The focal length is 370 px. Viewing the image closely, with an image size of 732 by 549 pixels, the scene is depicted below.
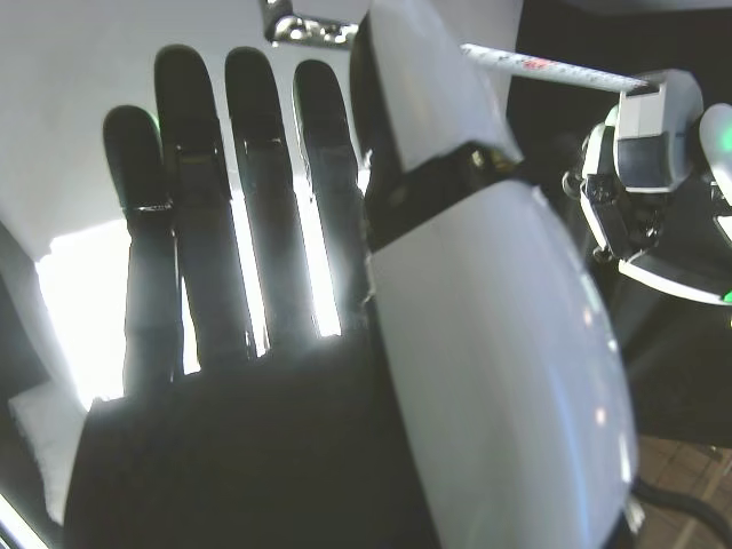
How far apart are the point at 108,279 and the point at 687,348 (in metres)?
0.831

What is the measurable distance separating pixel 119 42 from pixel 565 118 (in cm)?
49.8

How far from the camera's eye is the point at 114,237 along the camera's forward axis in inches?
10.95

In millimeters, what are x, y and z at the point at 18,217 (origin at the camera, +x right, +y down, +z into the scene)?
(-236, -52, 232)

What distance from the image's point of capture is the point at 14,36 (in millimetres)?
181

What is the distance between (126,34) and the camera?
212mm

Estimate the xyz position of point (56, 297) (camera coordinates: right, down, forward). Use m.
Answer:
(-0.249, 0.003, 0.279)

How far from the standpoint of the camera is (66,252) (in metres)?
0.264

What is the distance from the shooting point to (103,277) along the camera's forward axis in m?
0.291

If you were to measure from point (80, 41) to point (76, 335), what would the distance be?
0.231 meters

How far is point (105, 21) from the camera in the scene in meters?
0.203

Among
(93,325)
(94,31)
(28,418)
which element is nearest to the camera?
(94,31)

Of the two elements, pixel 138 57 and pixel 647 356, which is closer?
pixel 138 57

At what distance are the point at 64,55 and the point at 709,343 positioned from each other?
34.70 inches

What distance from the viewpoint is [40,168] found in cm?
22.5

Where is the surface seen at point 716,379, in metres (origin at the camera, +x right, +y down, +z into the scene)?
(0.599, 0.146, 0.595)

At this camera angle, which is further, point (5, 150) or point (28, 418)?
point (28, 418)

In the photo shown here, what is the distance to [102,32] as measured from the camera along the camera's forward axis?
0.674ft

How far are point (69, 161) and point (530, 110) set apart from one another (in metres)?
0.495

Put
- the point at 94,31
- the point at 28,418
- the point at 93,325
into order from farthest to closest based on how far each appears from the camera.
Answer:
1. the point at 28,418
2. the point at 93,325
3. the point at 94,31

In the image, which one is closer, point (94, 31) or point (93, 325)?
point (94, 31)

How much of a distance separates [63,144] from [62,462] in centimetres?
55.3

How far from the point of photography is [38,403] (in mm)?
513
